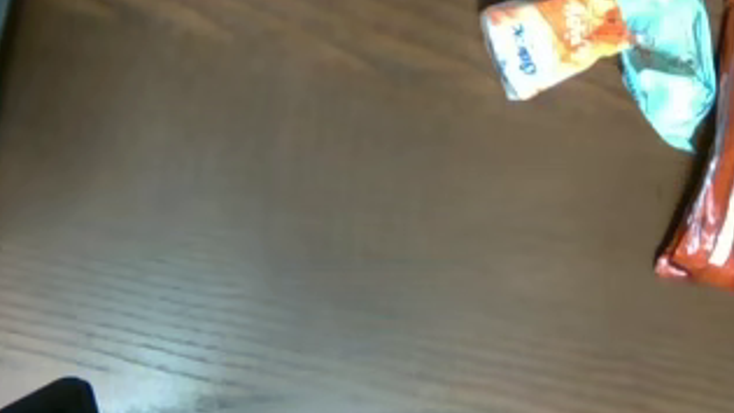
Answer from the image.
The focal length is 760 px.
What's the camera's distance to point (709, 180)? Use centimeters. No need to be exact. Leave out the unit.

41

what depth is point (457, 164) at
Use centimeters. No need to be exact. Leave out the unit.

43

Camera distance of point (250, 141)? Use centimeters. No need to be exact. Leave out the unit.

41

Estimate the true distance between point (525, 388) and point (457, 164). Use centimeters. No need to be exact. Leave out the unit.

14

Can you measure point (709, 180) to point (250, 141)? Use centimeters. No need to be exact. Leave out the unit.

26

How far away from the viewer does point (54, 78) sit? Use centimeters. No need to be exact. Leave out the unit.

40

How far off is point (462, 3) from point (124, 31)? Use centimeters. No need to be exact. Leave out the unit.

18

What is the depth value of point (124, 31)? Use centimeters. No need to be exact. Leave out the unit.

40

